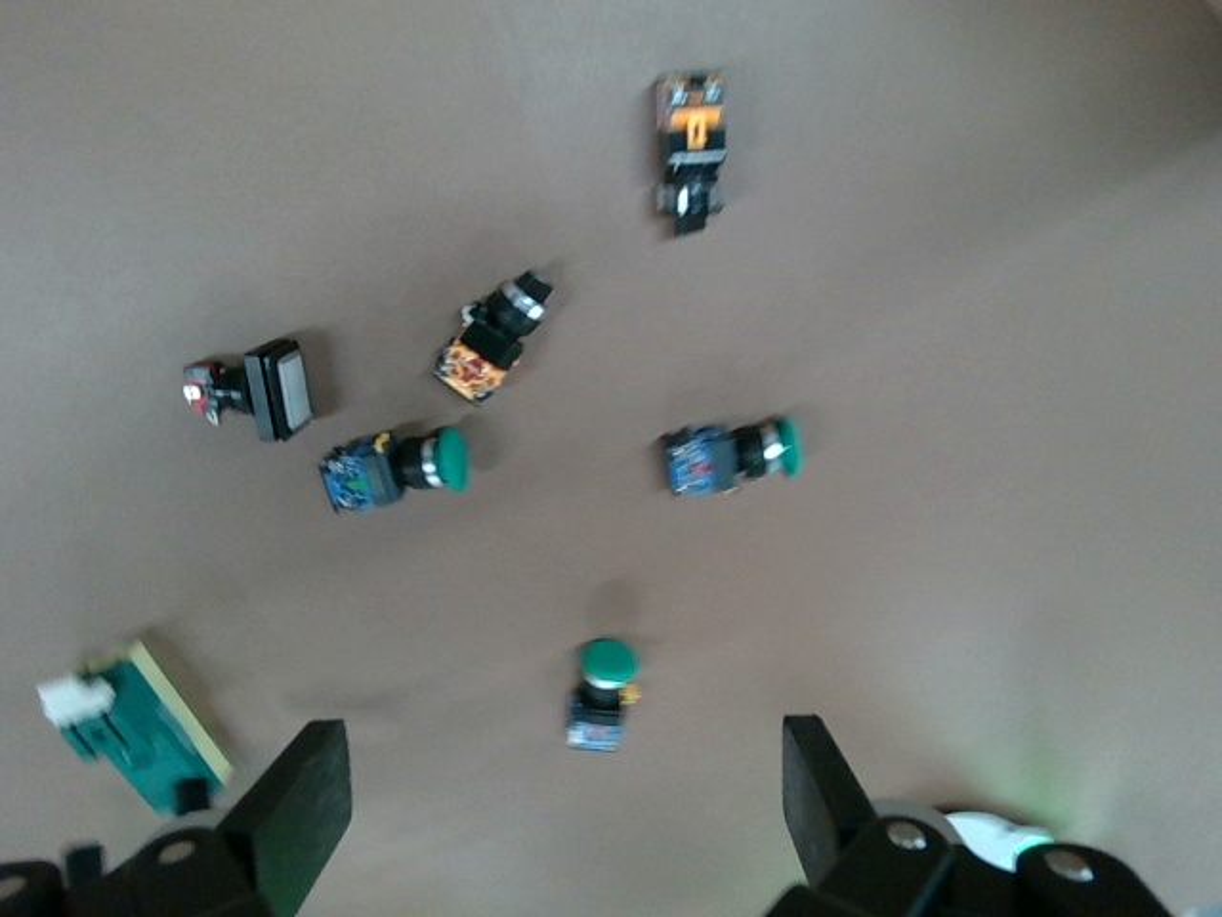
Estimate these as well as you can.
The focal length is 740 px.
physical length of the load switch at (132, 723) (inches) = 4.8
